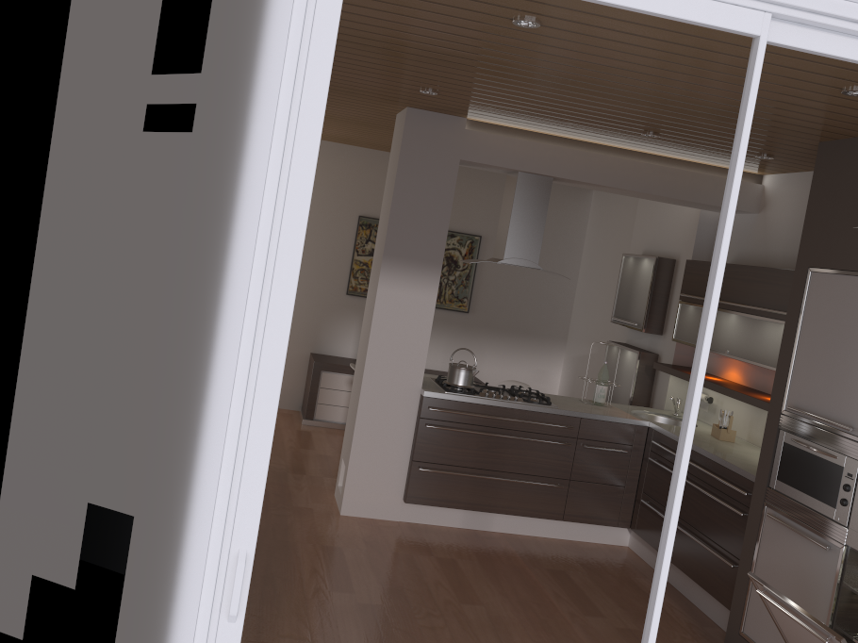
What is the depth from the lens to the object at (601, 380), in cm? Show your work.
Edge pixels: (604, 362), (600, 404)
Physical span across the view ≈ 30.4 cm
Span in pixels = √((604 − 600)² + (404 − 362)²) = 42 px
Focal length ≈ 840 px
Depth = focal length × physical span / span in pixels = 840 × 30.4 / 42 = 608.0 cm
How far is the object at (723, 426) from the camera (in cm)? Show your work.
Edge pixels: (723, 409), (723, 441)
Physical span across the view ≈ 20.9 cm
Span in pixels = 441 − 409 = 32 px
Depth = focal length × physical span / span in pixels = 840 × 20.9 / 32 = 548.6 cm
